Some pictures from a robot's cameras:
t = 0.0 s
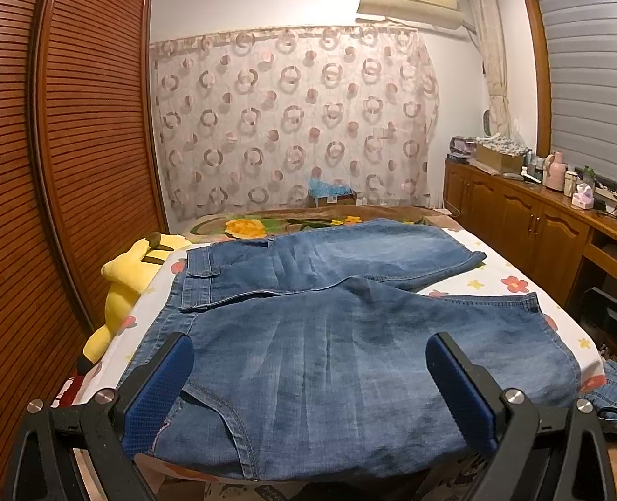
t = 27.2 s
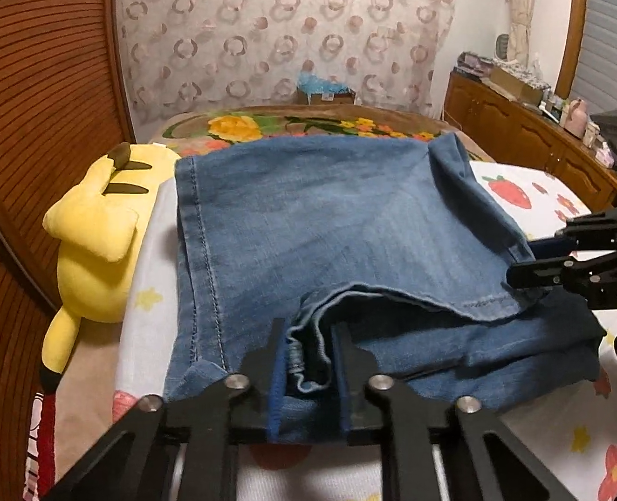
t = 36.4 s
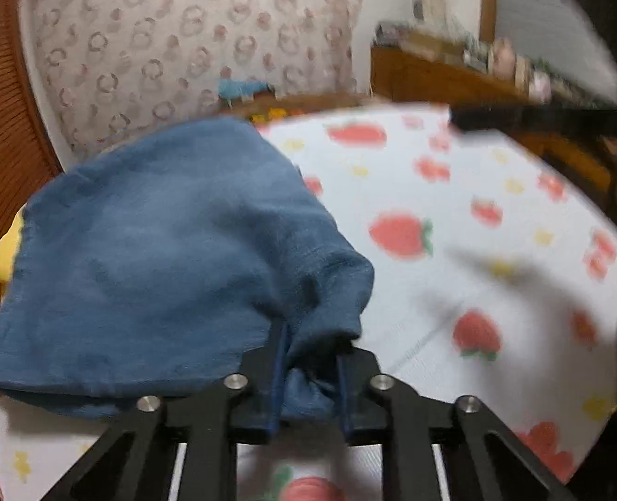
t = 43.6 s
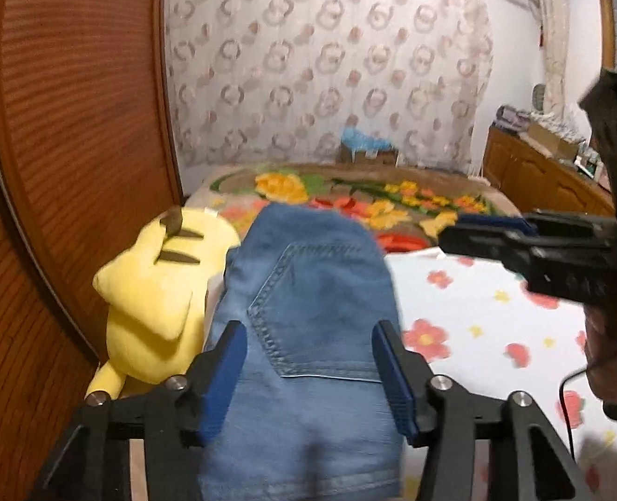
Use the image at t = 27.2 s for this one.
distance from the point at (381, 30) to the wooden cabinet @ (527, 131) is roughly 1.149 metres
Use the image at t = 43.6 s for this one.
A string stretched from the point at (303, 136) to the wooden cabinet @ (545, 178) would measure 1.633 metres.
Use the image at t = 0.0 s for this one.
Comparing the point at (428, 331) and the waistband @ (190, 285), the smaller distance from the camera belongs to the point at (428, 331).
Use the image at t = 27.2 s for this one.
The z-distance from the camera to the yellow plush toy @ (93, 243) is 0.314 metres.
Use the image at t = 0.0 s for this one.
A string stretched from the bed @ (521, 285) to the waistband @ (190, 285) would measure 0.545 metres.
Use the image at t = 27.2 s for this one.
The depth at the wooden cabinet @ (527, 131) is 1.214 metres.
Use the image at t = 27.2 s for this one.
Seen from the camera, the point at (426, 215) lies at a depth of 0.210 metres.
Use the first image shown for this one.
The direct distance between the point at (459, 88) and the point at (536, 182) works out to 1.119 metres.
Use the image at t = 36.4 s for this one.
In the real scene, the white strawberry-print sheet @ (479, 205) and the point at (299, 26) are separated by 2.015 metres, point to point.
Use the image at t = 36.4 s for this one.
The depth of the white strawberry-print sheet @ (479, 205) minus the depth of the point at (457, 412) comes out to 0.171 metres.
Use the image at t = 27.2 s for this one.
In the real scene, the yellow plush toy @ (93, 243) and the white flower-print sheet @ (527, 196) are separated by 0.609 metres, point to point.
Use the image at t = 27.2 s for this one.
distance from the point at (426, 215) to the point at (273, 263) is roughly 0.124 metres
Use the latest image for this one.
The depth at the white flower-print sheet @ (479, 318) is 0.276 metres.
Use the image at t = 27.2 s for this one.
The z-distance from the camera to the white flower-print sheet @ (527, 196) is 0.318 metres.
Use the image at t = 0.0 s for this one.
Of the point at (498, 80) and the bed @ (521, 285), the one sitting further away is the point at (498, 80).
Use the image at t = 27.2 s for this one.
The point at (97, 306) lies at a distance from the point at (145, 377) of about 0.295 metres.
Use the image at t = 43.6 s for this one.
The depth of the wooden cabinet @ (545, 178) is 1.290 metres.
